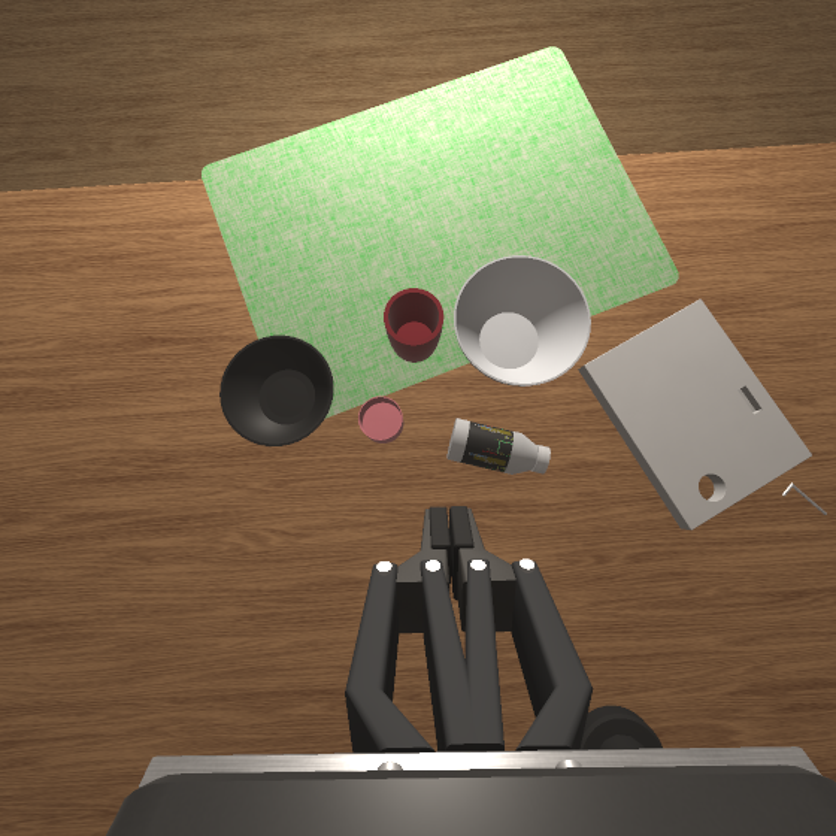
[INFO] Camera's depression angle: 81 degrees
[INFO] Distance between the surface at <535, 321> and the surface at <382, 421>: 22 cm
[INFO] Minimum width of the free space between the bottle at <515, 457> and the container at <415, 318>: 8 cm
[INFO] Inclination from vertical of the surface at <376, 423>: 90 degrees
